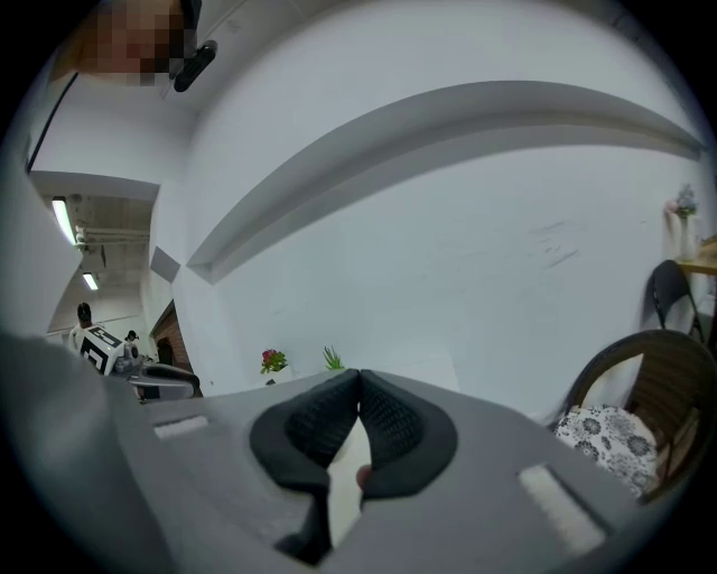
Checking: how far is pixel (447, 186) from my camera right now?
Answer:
Estimated at 44.2 centimeters.
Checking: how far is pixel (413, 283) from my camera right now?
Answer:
Estimated at 50.4 centimeters.
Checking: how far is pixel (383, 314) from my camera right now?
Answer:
Estimated at 54.6 centimeters.
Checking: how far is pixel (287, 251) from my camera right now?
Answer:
Estimated at 66.9 centimeters.
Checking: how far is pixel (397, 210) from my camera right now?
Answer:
Estimated at 50.4 centimeters.
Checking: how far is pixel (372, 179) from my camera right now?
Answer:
Estimated at 52.1 centimeters.
